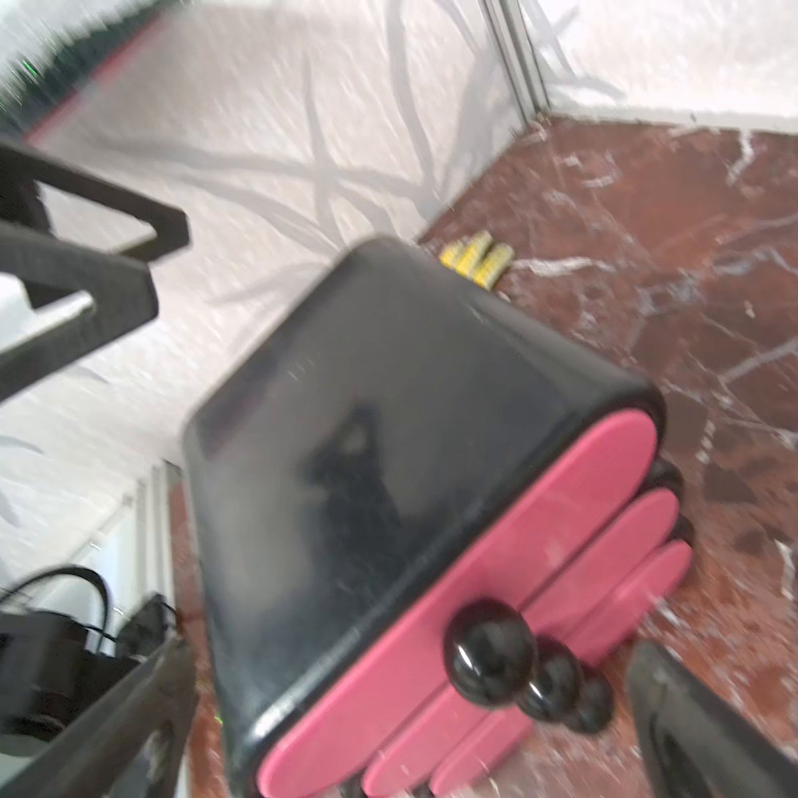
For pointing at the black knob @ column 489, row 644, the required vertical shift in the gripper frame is down.
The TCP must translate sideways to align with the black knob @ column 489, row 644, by 1 inch right.
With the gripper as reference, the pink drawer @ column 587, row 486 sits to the right.
